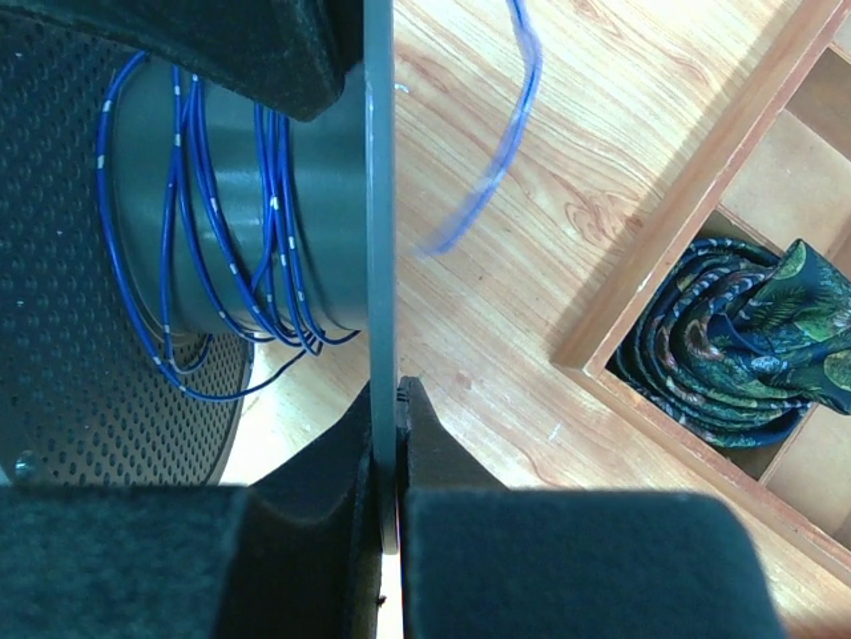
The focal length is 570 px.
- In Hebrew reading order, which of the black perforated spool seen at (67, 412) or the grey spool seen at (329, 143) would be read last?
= the black perforated spool
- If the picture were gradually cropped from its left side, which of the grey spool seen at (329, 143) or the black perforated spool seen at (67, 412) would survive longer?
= the grey spool
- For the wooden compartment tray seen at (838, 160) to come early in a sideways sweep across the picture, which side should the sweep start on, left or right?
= right
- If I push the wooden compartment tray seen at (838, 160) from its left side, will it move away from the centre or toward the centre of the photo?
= away from the centre
